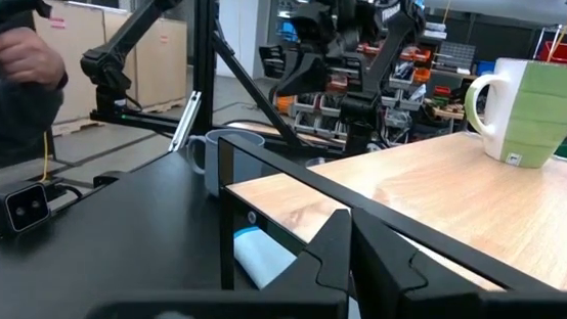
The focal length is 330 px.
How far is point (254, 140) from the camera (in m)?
0.515
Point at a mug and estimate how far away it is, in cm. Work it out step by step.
Location: (540, 90)
Opposite edges: (520, 165), (533, 62)
Span in pixels = sqrt((533 - 520)^2 + (165 - 62)^2) = 104 px
Real span: about 10.2 cm
Distance = focal length * real span / span in pixels = 330 * 10.2 / 104 = 32.4 cm
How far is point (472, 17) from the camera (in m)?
3.579
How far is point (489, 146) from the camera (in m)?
0.361
